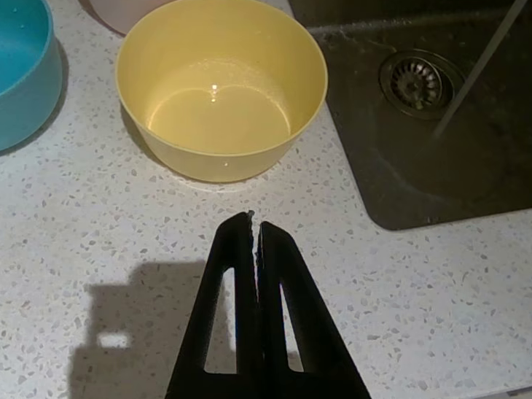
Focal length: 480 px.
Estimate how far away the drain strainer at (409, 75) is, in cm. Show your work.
Physical span ≈ 5.7 cm
Opposite edges: (385, 60), (449, 101)
Span in pixels = sqrt((449 - 385)^2 + (101 - 60)^2) = 76 px
Depth = focal length * physical span / span in pixels = 480 * 5.7 / 76 = 36.0 cm
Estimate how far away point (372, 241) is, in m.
0.29
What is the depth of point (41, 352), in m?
0.26
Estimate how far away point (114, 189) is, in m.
0.30
